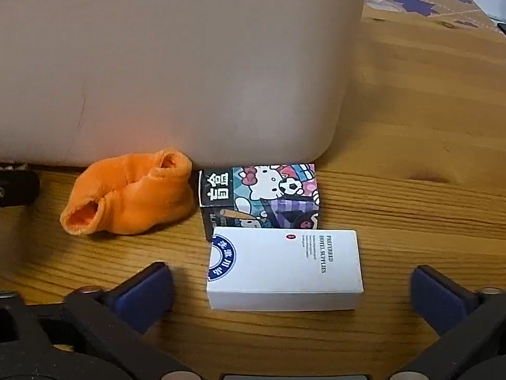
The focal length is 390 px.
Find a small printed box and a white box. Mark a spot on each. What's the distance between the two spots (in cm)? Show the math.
Small printed box: pixel (278, 197), depth ~ 16.2 cm
White box: pixel (261, 270), depth ~ 14.6 cm
Offset across the image ~ 2.8 cm
Depth offset = 16.2 - 14.6 = 1.6 cm
Straight-line distance = sqrt(offset across the image**2 + depth offset**2) = sqrt(2.8**2 + 1.6**2) = 3.2 cm
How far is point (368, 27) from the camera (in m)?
0.36
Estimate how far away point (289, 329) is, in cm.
14.4
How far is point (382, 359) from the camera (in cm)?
13.7
